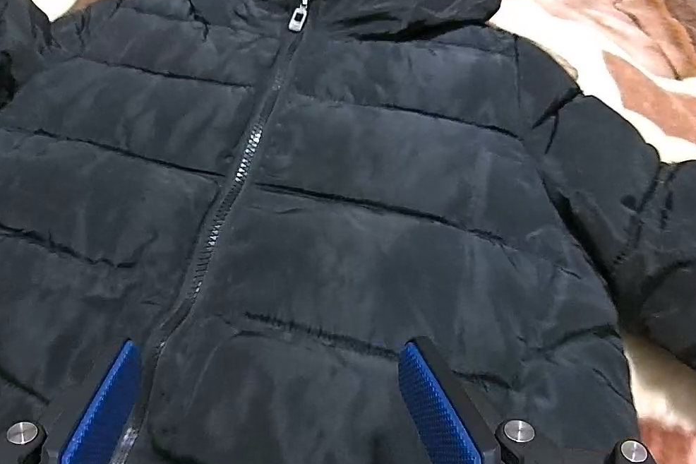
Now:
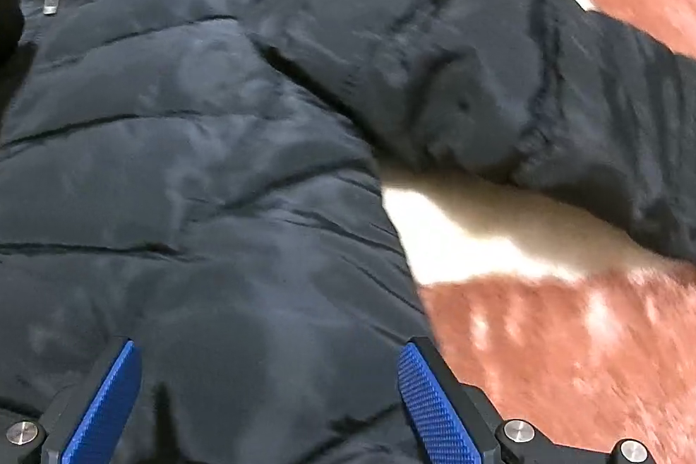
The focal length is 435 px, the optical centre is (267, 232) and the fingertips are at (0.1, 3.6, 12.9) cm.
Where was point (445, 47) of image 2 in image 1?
[682, 250]
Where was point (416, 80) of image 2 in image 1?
[661, 272]
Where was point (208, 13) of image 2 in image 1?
[494, 122]
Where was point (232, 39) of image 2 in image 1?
[523, 166]
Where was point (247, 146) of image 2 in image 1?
[549, 293]
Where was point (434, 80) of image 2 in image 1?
[670, 274]
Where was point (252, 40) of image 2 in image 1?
[541, 176]
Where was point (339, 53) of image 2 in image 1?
[615, 226]
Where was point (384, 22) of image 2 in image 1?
[637, 198]
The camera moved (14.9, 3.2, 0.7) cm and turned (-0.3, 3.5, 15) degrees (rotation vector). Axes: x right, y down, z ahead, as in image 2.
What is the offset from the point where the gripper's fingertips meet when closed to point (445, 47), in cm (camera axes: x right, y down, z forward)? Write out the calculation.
Match in image 1: (682, 250)
Lens distortion: too large to triangulate
Depth by eye ≈ 17.6 cm
Right of the camera ≈ 8.2 cm
Down from the camera ≈ -8.5 cm
From the fingertips = (right, down, depth) − fingertips = (8.2, -8.5, 17.6) − (0.1, 3.6, 12.9) = (8.1, -12.1, 4.7) cm
Between the fingers? no
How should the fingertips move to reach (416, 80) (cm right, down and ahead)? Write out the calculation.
Match in image 1: (661, 272)
Lens distortion: too large to triangulate
Depth by eye ≈ 18.2 cm
Right of the camera ≈ 6.8 cm
Down from the camera ≈ -6.9 cm
From the fingertips = (right, down, depth) − fingertips = (6.8, -6.9, 18.2) − (0.1, 3.6, 12.9) = (6.7, -10.5, 5.3) cm
Between the fingers? no
